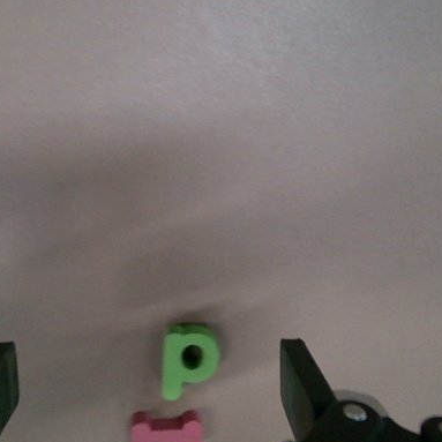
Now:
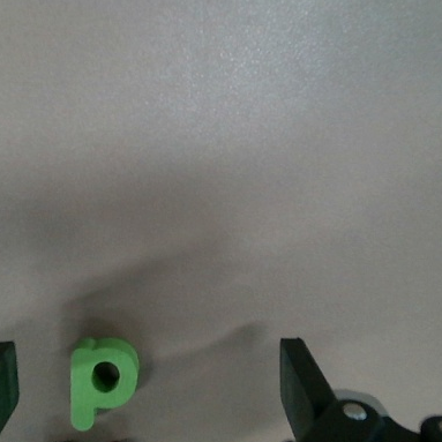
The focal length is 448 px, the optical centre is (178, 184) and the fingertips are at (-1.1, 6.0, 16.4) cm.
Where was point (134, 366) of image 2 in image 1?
[216, 348]
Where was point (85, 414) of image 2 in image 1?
[174, 387]
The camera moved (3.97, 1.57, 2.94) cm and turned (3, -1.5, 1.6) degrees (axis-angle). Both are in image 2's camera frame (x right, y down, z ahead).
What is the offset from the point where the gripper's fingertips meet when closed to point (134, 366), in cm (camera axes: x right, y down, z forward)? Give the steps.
In image 1: (216, 348)
Lens distortion: small
Corrected for the turn = (216, 348) rotated by (-3, 1.5, -1.6) degrees = (234, 374)
Parallax in x = 234 - 134 = 100 px
Pixels from centre = 234 - 178 = 56 px
Depth = (focal length * move right - pixels from centre * move ahead) / parallax = (448 * 3.97 - 56 * 2.94) / 100 = (1778.56 - 164.64) / 100 = 1613.92 / 100 = 16.1 cm
Right of the camera = (x - centre x) * depth / focal length = (134 - 178) * 16.1 / 448 = -1.6 cm
Down from the camera = (y - centre y) * depth / focal length = (366 - 184) * 16.1 / 448 = 6.5 cm
From the fingertips = (right, down, depth) - fingertips = (-1.6, 6.5, 16.1) - (-1.1, 6.0, 16.4) = (-0.5, 0.5, -0.3) cm
Is that point where the fingertips would close? yes
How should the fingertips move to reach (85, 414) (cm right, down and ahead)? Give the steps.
In image 1: (174, 387)
Lens distortion: small
Corrected for the turn = (174, 387) rotated by (-3, 1.5, -1.6) degrees = (192, 416)
Parallax in x = 192 - 85 = 107 px
Pixels from centre = 192 - 178 = 14 px
Depth = (focal length * move right - pixels from centre * move ahead) / parallax = (448 * 3.97 - 14 * 2.94) / 107 = (1778.56 - 41.16) / 107 = 1737.4 / 107 = 16.2 cm
Right of the camera = (x - centre x) * depth / focal length = (85 - 178) * 16.2 / 448 = -3.4 cm
Down from the camera = (y - centre y) * depth / focal length = (414 - 184) * 16.2 / 448 = 8.3 cm
From the fingertips = (right, down, depth) - fingertips = (-3.4, 8.3, 16.2) - (-1.1, 6.0, 16.4) = (-2.3, 2.3, -0.2) cm
Is that point where the fingertips would close? no
